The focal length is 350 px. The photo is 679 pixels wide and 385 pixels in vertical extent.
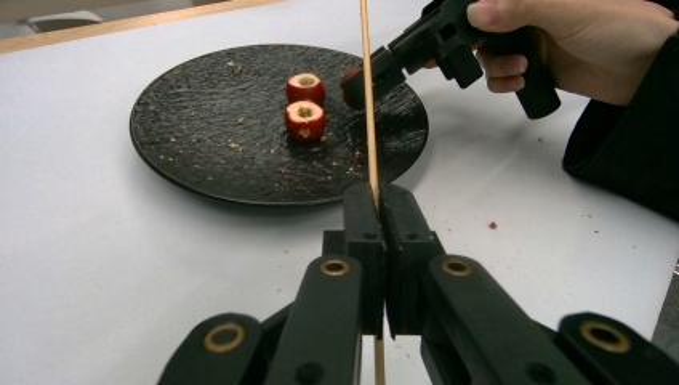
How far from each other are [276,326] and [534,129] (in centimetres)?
31.0

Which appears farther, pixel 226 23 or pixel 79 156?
pixel 226 23

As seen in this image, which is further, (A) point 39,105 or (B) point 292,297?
(A) point 39,105

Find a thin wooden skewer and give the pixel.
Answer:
(367, 97)

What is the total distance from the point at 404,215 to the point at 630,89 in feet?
0.75

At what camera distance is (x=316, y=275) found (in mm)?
69

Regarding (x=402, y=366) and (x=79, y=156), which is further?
(x=79, y=156)

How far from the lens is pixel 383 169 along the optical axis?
220 millimetres

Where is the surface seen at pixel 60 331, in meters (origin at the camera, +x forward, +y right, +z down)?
(0.152, -0.123, 0.061)

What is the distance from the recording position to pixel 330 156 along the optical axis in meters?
0.24

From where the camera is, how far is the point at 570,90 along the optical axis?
248mm

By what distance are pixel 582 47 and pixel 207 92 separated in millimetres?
260

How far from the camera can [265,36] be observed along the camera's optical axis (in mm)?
395

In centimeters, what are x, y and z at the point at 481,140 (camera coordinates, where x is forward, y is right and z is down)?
(28.5, 11.6, -4.3)

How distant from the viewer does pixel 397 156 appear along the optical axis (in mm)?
230

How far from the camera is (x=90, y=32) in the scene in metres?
0.41

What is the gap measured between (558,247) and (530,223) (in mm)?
21

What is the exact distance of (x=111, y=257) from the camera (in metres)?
0.18
